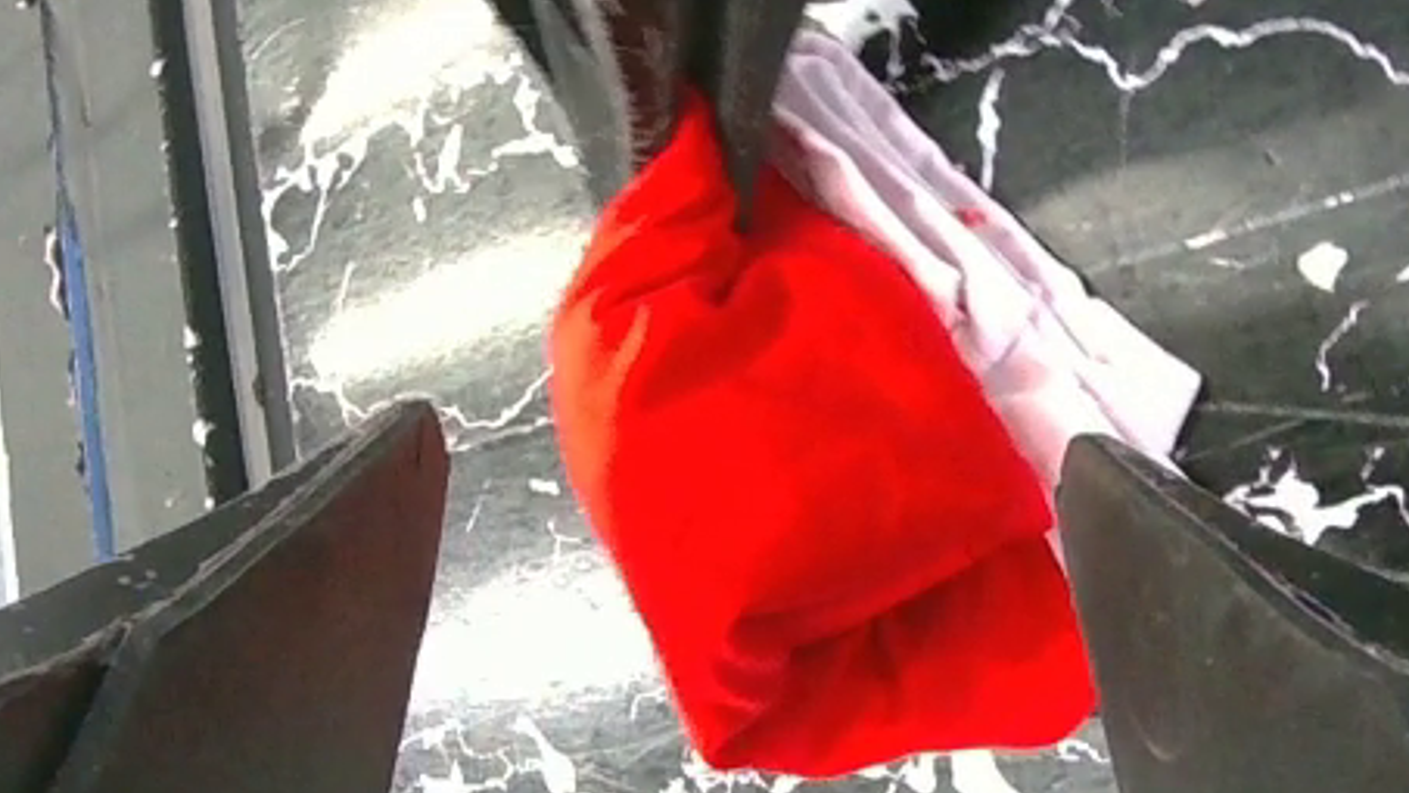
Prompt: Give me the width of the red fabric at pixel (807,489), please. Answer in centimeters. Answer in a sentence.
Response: The width across the red fabric at pixel (807,489) works out to 5.9 cm.

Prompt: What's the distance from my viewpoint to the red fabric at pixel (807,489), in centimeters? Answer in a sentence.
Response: From the viewpoint of this photo, the red fabric at pixel (807,489) is 15.8 cm away.

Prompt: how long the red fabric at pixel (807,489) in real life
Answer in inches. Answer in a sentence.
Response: The longest side of the red fabric at pixel (807,489) is approximately 3.8 in.

